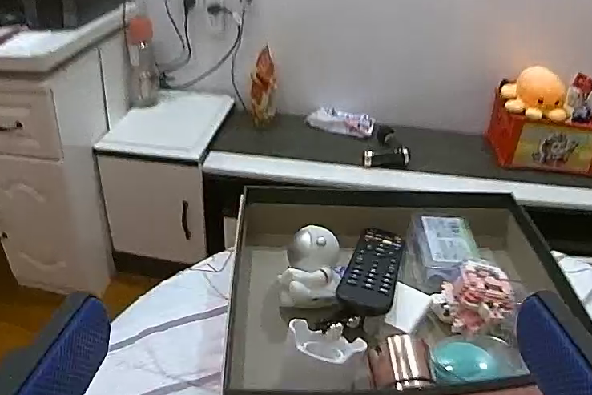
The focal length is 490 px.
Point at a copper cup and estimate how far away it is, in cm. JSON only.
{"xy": [402, 360], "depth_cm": 31.5}
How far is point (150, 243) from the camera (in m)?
1.35
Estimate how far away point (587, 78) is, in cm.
136.6
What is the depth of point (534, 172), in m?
1.30
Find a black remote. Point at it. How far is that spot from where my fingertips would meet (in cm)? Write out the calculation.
Where the fingertips would meet: pixel (308, 281), depth ≈ 13.1 cm
Black remote: pixel (367, 288), depth ≈ 37.7 cm
Forward = object depth − fingertip depth = 37.7 − 13.1 = 24.6 cm
Right of the fingertips ≈ 4.6 cm
Down from the fingertips ≈ 7.2 cm
Straight-line distance = √(forward² + right² + down²) = √(24.6² + 4.6² + 7.2²) = 26.0 cm
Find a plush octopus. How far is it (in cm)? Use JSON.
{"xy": [536, 93], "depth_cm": 123.3}
